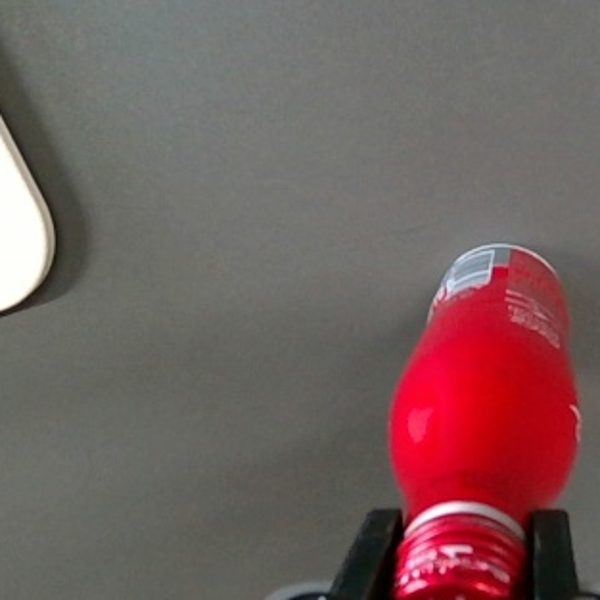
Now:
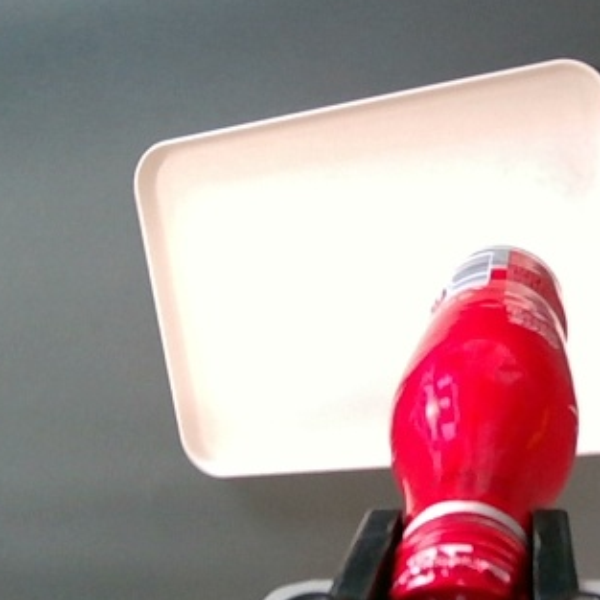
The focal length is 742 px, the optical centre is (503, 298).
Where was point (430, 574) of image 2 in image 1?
moved
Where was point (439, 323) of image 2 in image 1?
moved
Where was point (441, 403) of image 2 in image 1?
moved
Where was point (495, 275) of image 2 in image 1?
moved
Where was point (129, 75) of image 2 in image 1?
out of view
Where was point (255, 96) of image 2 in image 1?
out of view
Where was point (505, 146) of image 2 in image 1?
out of view
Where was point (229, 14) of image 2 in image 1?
out of view
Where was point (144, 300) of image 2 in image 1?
out of view
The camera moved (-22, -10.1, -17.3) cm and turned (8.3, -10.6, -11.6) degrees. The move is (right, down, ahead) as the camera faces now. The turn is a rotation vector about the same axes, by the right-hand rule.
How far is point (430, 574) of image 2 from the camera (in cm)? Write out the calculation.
Match in image 1: it moved, so can't triangulate
Depth ≈ 12.1 cm
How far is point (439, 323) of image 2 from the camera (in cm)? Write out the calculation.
Match in image 1: it moved, so can't triangulate
Depth ≈ 19.8 cm
